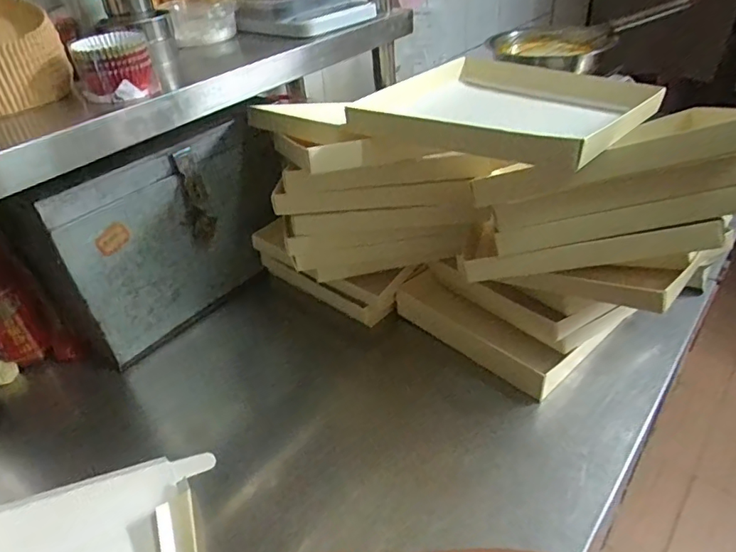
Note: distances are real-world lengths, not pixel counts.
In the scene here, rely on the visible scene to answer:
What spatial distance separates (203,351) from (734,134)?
2.329 feet

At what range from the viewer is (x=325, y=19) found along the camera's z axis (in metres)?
0.710

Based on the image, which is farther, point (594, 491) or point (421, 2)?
point (421, 2)

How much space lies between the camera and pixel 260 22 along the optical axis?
72.8cm

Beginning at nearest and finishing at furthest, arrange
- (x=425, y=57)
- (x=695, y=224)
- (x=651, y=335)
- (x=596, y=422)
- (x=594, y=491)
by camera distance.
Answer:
(x=695, y=224), (x=594, y=491), (x=596, y=422), (x=651, y=335), (x=425, y=57)

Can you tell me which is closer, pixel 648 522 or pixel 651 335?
pixel 651 335

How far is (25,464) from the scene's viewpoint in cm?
66.0

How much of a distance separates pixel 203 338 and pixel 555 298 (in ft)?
1.736

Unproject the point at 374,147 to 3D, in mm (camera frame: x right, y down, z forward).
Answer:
(6, -129, 522)

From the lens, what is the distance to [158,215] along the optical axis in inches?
24.95

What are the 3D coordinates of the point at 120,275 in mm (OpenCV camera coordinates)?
(-303, 0, 622)

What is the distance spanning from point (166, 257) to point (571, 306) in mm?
492

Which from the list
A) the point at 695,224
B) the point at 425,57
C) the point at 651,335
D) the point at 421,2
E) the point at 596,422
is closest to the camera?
the point at 695,224

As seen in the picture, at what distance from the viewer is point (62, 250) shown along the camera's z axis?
1.822ft

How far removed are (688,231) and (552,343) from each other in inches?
6.93

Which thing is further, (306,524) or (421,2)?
(421,2)

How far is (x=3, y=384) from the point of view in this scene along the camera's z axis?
25.71 inches

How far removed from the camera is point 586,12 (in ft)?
6.530

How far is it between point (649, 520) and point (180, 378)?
3.853 feet

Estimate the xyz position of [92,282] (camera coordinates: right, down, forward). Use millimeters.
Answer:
(-323, 7, 595)

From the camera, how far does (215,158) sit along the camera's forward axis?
66.9 centimetres

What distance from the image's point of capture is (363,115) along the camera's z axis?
49.0cm

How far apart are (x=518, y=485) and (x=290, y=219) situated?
37.0cm
